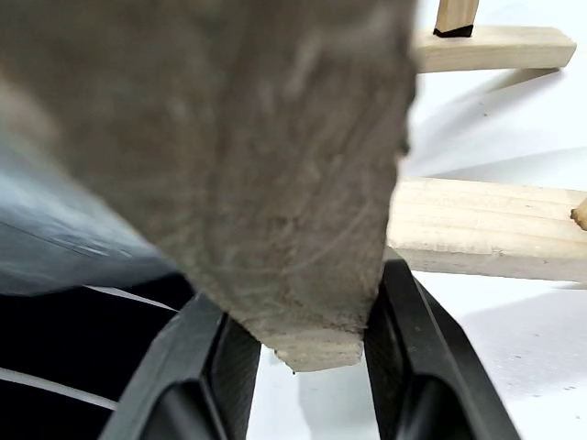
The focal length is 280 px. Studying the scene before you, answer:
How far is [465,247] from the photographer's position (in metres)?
0.099

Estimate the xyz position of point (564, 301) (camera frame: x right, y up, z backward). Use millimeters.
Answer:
(140, -36, -146)

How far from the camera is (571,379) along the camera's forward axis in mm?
130

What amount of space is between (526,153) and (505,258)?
146 millimetres

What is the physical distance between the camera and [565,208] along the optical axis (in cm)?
11.2

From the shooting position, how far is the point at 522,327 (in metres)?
0.149

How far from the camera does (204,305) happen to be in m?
0.063

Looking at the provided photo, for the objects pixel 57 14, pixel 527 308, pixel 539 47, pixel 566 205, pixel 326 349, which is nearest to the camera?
pixel 57 14

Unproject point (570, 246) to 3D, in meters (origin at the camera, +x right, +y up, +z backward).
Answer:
(0.102, -0.005, -0.103)

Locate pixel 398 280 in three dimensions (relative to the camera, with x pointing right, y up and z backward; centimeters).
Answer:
(2.3, -1.1, -6.5)

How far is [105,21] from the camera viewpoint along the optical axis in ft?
0.103

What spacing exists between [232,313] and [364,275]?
0.100ft

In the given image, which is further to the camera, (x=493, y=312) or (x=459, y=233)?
(x=493, y=312)

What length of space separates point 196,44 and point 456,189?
0.379 ft

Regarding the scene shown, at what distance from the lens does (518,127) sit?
21.1 cm

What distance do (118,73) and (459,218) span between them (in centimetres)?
11.2

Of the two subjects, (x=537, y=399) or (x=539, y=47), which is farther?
(x=539, y=47)

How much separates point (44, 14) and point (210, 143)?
2.2 cm

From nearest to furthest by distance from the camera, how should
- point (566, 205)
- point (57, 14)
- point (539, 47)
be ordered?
point (57, 14), point (566, 205), point (539, 47)

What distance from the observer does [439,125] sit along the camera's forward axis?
244 mm

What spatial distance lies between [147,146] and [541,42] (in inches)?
11.57

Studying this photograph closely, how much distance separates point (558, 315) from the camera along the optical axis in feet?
0.473

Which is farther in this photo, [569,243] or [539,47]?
[539,47]
